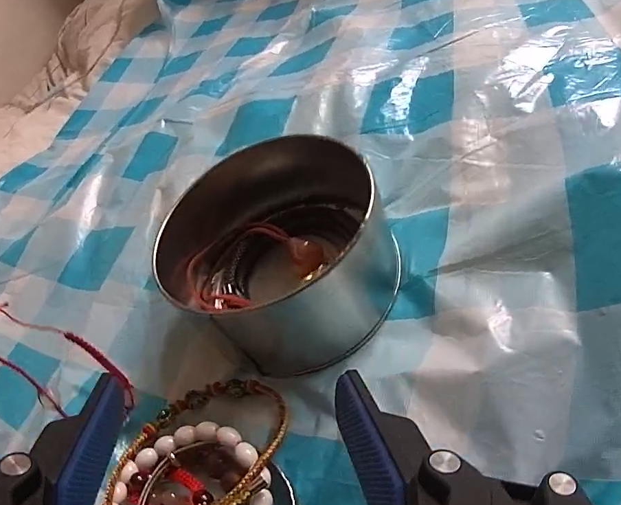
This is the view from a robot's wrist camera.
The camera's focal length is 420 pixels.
how far is the surface at column 227, row 14 from the surface at column 211, row 194 in real life
A) 944 mm
B) 517 mm
C) 283 mm
Answer: B
The surface at column 535, row 139 and the surface at column 20, row 231: which is further from the camera?
A) the surface at column 535, row 139
B) the surface at column 20, row 231
Answer: B
What's the camera's distance to the surface at column 169, row 498?
A) 37 mm
B) 19 mm
C) 132 mm
D) 70 mm
Answer: C
The surface at column 227, row 14 or the surface at column 211, row 194: which one is nearer the camera?
A) the surface at column 211, row 194
B) the surface at column 227, row 14
Answer: A
